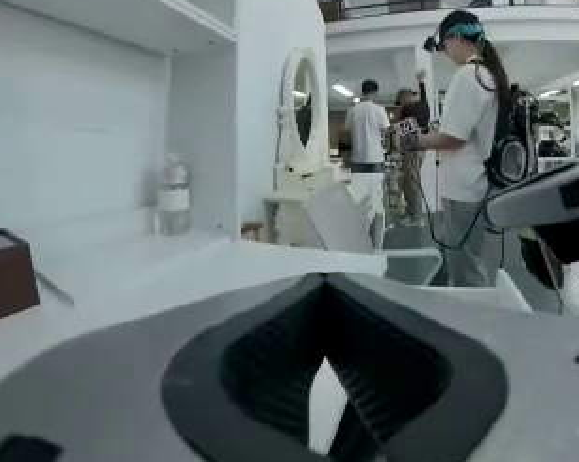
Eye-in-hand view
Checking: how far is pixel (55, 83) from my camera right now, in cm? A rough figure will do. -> 46 centimetres
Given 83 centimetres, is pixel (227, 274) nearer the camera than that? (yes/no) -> yes
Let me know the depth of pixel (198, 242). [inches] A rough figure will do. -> 27 inches
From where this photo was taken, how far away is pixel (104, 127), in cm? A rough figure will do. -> 59 centimetres
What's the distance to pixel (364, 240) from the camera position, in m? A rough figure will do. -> 1.09 metres
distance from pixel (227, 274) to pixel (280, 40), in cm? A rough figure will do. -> 133 centimetres
